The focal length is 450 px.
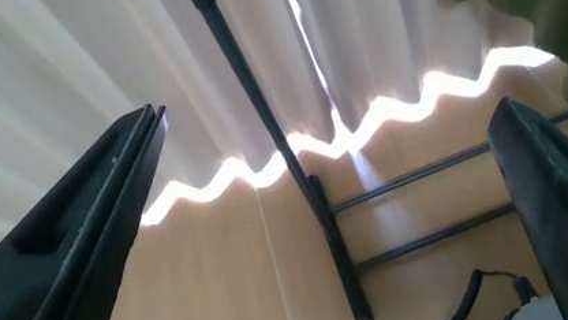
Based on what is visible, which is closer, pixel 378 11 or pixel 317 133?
pixel 378 11

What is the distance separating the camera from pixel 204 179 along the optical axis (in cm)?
120.6

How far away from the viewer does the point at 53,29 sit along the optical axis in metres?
0.727

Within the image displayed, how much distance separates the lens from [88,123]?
908 millimetres

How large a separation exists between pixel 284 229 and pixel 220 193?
0.716ft

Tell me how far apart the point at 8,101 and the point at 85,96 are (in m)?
0.132

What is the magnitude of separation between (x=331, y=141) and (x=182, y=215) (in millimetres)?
455

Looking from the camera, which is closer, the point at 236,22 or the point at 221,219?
the point at 236,22

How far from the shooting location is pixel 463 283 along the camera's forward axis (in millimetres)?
954

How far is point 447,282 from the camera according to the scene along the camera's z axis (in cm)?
96.4

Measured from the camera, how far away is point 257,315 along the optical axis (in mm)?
1048

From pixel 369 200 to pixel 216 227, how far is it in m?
0.405

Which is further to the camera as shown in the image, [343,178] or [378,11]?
[343,178]

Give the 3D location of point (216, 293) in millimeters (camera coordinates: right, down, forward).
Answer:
(-163, 323, 1102)

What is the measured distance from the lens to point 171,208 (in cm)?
125.4

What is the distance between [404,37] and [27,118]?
0.766m

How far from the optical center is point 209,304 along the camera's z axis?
109.4 cm

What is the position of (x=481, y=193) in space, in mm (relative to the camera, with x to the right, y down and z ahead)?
(459, 77, 1021)

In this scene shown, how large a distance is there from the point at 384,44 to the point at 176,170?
23.94 inches

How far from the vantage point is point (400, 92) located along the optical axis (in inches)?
41.14

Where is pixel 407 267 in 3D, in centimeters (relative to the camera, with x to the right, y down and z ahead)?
(28.0, 24.1, 100.7)
